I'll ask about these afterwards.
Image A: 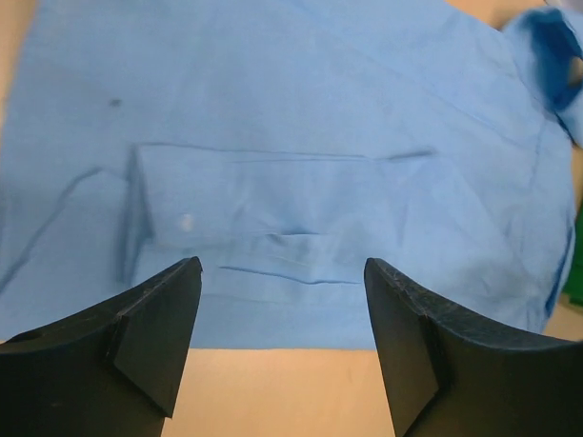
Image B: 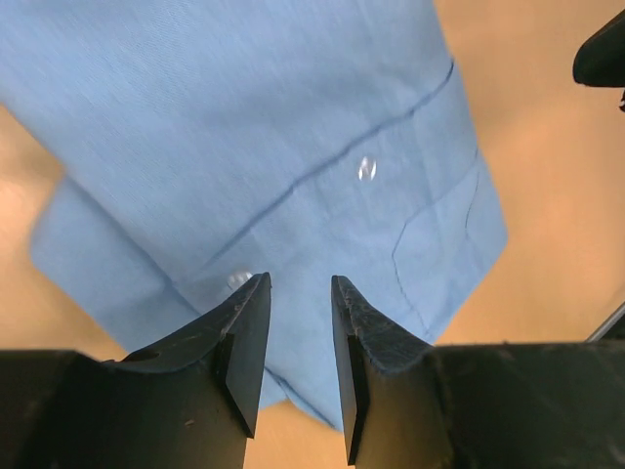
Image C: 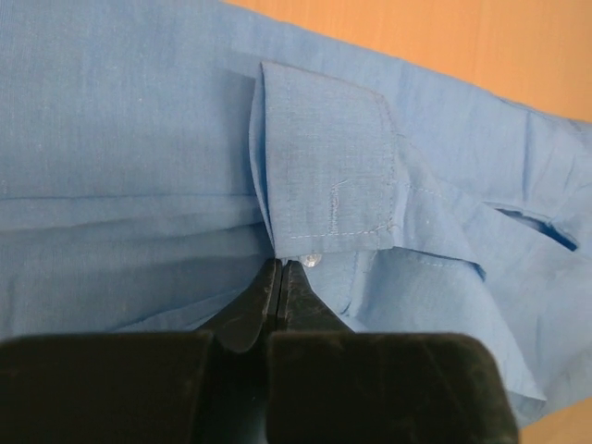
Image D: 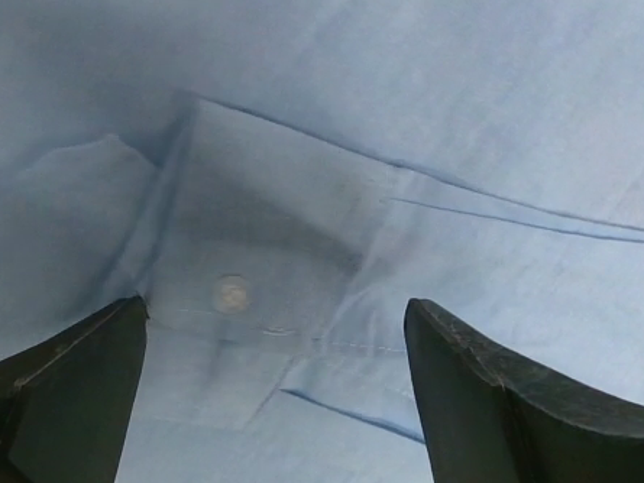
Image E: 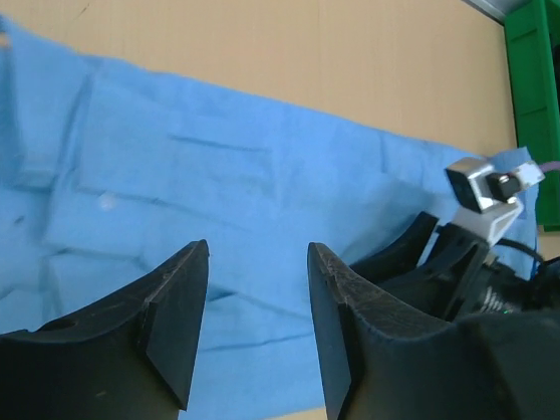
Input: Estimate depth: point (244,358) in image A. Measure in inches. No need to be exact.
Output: 11in.
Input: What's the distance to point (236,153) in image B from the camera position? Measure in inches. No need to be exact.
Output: 7in.
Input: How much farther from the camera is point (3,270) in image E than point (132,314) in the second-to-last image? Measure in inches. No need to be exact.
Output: 3in.
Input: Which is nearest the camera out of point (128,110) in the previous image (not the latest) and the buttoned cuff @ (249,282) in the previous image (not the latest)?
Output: Point (128,110) in the previous image (not the latest).
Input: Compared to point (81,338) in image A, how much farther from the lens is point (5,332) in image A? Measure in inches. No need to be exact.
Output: 5in.
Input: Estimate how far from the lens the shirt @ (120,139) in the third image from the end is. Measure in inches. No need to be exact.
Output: 5in.
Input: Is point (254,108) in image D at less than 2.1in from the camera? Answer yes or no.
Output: No.
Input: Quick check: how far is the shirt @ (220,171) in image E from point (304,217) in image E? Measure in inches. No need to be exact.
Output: 3in.
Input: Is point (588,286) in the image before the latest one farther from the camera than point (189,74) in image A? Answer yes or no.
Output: No.
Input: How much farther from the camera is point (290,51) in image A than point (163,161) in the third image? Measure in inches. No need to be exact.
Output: 6in.
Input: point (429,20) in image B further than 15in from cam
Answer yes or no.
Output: No.
